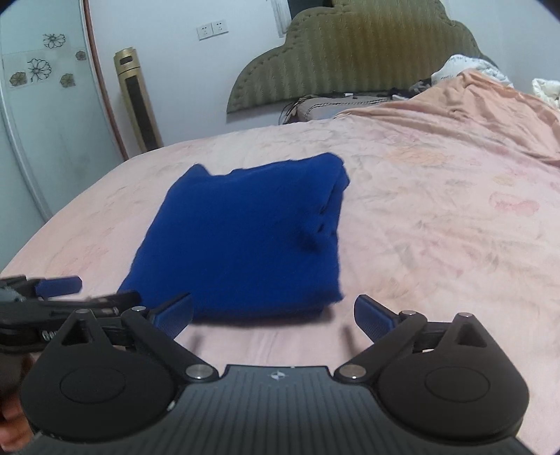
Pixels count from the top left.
Could you estimate how far the spot at x=152, y=73 is from the camera? Reply in plain English. Depth: 1193 millimeters.
Tell me which of the spot at x=116, y=69 and the spot at x=376, y=83 is more distant from the lens. Reply in plain English. The spot at x=376, y=83, it's more distant.
The spot at x=146, y=46 closer than the spot at x=424, y=331? No
Let me know the depth of the spot at x=108, y=86. Reply in plain English. The camera is 1182 millimeters from the spot at x=108, y=86.
At what distance from the camera does the spot at x=275, y=41 appear? Reply in plain English. Estimated at 1166 millimeters.
